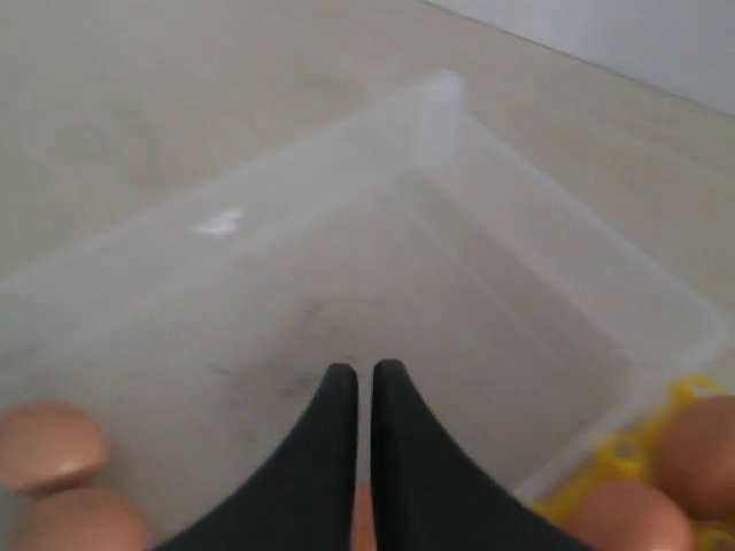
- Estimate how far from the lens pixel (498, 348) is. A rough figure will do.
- That's 0.33 m.
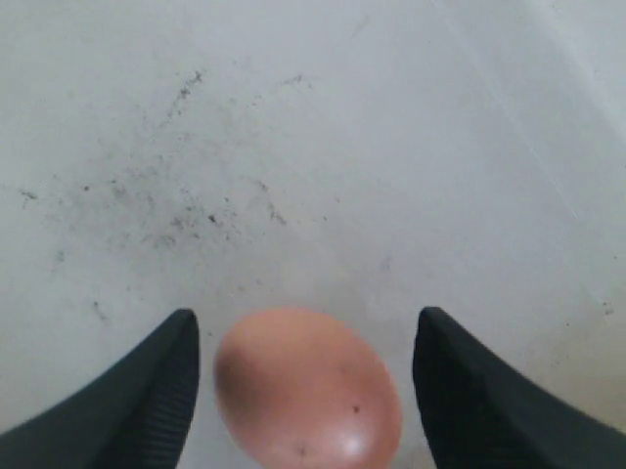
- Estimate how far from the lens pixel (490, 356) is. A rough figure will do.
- That's 0.09 m.
